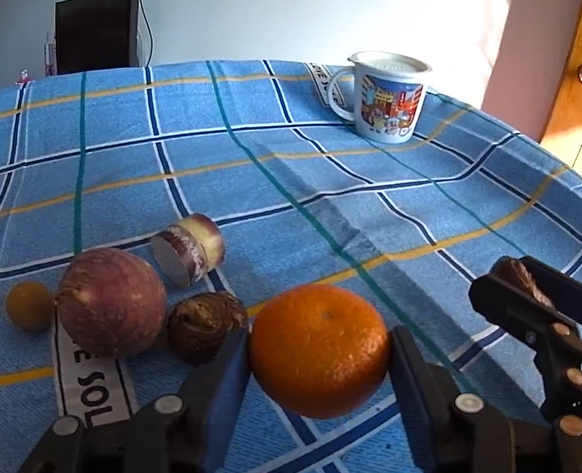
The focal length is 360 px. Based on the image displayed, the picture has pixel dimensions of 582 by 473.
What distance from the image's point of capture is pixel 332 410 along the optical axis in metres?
0.099

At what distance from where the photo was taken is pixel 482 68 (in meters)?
0.882

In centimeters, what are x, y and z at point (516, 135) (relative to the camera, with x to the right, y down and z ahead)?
(26.8, -12.4, 35.9)

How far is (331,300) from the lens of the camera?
0.112m

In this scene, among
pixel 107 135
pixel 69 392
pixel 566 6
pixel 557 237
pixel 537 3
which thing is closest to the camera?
pixel 69 392

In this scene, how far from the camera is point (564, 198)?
28.2cm

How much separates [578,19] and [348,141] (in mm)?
825

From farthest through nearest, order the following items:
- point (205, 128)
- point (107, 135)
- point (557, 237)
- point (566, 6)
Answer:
point (566, 6)
point (205, 128)
point (107, 135)
point (557, 237)

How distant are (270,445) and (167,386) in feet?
0.168

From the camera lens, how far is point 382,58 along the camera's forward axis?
397 millimetres

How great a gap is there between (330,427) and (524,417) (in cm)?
9.7

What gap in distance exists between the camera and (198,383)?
86 mm

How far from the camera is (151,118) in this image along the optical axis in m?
0.346

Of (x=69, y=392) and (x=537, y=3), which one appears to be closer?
(x=69, y=392)

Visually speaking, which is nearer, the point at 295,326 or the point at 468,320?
the point at 295,326

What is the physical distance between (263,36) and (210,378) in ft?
4.403

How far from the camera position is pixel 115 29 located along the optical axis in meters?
1.259

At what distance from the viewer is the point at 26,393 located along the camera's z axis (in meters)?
0.118

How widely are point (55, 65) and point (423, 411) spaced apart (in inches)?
95.99

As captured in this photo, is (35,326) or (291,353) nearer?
(291,353)

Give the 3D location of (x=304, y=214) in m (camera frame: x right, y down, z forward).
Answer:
(0.009, -0.015, 0.252)

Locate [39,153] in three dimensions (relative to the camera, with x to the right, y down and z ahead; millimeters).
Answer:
(-246, -81, 281)

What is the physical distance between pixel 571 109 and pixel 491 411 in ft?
3.312
